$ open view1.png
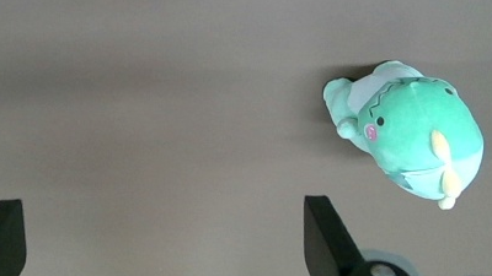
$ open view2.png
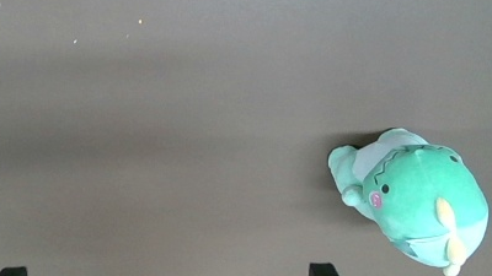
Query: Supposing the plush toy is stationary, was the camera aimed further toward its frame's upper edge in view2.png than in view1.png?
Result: Yes.
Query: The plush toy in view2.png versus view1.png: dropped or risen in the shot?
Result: Dropped.
